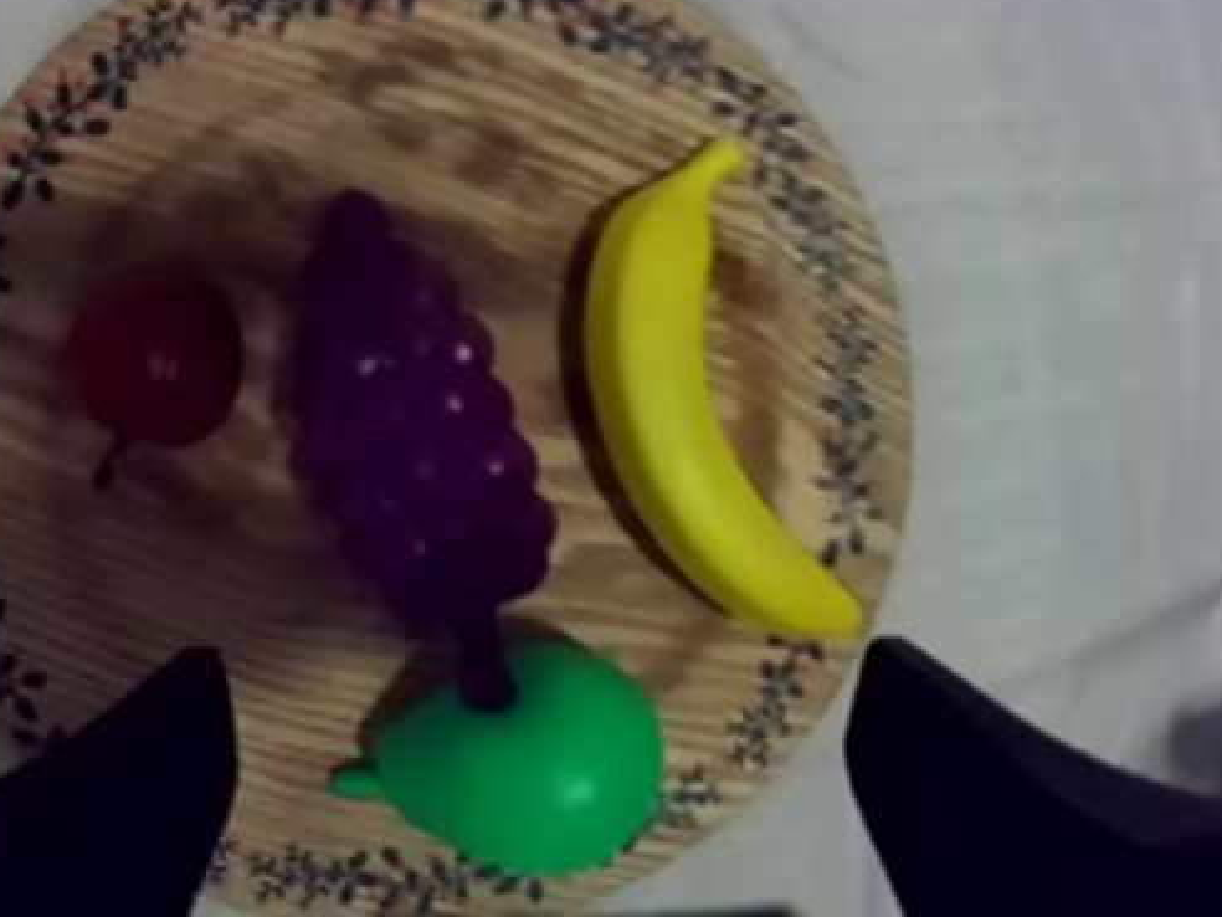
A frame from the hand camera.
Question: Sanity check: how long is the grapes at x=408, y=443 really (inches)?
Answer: 5.4 in.

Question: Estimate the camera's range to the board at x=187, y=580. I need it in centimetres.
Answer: 27.7 cm.

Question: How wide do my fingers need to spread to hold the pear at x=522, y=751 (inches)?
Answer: 2.8 in.

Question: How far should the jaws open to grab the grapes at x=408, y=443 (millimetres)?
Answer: 56 mm.

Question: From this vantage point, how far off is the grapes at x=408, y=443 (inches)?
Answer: 9.0 in.

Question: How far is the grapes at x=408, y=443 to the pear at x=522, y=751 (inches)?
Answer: 3.3 in.

